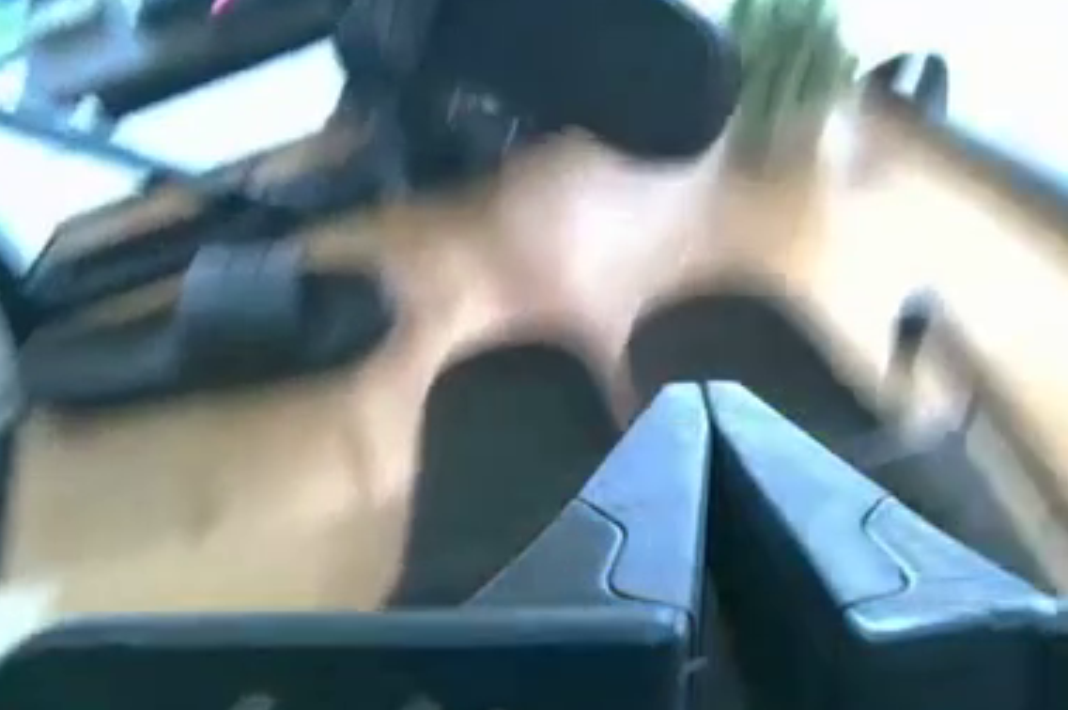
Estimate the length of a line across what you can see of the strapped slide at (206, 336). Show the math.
Physical size ≈ 9.4 cm
Edge pixels: (194, 257), (214, 387)
Size in the image = √((214 - 194)² + (387 - 257)²) = 132 px
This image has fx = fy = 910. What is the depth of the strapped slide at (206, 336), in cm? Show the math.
Distance = focal length · physical size / size in the image = 910 · 9.4 / 132 = 64.8 cm
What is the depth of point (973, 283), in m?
0.61
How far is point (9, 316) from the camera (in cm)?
70.6
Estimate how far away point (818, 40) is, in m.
0.69
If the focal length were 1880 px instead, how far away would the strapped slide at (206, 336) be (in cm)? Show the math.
Distance = focal length · physical size / size in the image = 1880 · 9.4 / 132 = 133.9 cm
